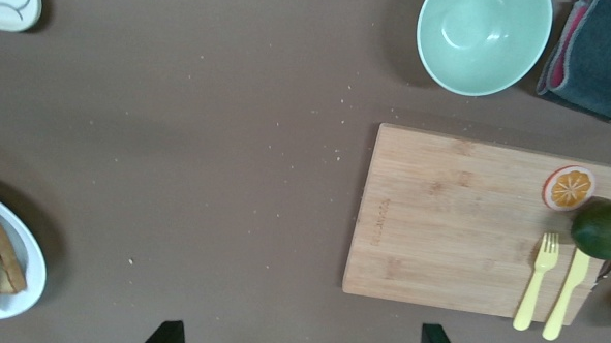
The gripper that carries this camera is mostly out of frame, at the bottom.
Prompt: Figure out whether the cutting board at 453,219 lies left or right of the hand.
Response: I'd say right.

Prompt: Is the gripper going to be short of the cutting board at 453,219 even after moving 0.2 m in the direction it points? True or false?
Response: True.

